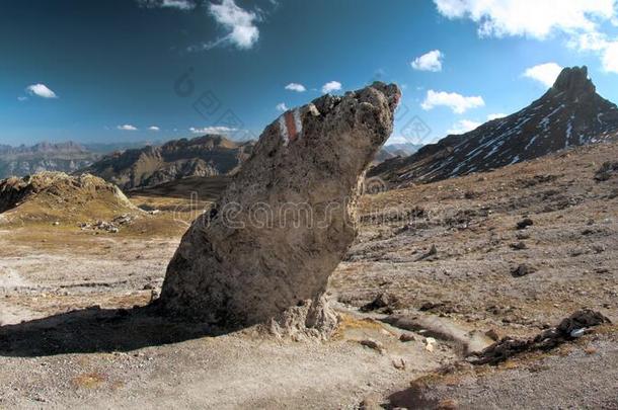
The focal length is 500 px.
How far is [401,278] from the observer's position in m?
33.8

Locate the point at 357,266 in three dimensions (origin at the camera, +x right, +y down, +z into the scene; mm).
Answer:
(3857, 4953, 39750)

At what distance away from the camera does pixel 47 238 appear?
2219 inches

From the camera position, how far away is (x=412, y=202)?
214 ft

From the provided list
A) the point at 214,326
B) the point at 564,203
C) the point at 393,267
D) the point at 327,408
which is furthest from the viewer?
the point at 564,203

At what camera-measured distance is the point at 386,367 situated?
64.6 feet

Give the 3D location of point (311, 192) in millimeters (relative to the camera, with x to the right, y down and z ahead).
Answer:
(106, -509, 20781)

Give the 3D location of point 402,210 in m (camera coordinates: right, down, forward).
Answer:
(11.36, 0.61, 60.09)

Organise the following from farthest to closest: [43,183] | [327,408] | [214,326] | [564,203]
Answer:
[43,183] > [564,203] > [214,326] > [327,408]

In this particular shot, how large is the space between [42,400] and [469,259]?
94.8 feet

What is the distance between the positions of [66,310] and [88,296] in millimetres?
8551

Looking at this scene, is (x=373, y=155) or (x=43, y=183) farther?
(x=43, y=183)

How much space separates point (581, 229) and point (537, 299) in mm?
12356

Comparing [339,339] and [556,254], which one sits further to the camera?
[556,254]

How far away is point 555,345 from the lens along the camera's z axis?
1658 cm

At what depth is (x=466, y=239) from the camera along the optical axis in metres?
41.6

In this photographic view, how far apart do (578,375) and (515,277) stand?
1751cm

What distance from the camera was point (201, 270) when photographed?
21.9 meters

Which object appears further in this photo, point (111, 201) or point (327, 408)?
point (111, 201)

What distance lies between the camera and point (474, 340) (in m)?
22.7

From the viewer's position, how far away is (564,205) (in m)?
45.9

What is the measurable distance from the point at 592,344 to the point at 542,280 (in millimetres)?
14294

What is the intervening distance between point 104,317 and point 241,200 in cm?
779
